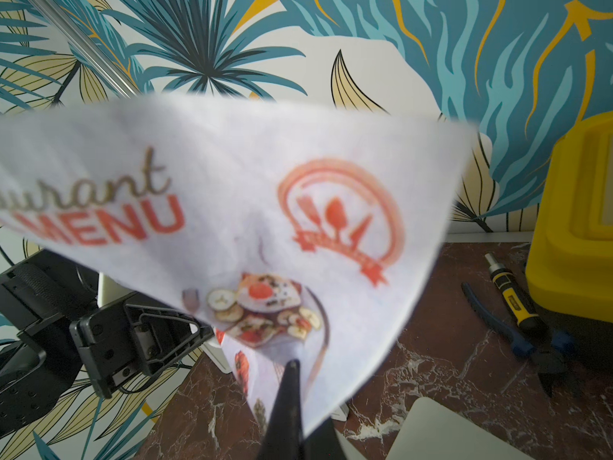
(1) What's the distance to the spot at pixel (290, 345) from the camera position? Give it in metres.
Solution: Maybe 0.09 m.
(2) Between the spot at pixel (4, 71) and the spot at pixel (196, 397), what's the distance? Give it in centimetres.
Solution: 83 cm
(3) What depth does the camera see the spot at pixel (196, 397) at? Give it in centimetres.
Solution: 63 cm.
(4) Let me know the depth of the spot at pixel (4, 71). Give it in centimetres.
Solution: 55 cm or so.
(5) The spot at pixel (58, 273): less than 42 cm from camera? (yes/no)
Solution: Yes.
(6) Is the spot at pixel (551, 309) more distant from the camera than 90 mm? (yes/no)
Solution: Yes.
